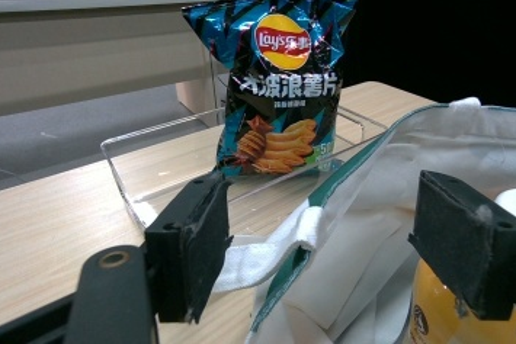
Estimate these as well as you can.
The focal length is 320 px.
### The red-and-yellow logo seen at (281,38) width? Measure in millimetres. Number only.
57

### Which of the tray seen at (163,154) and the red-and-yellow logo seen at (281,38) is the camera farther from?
tray

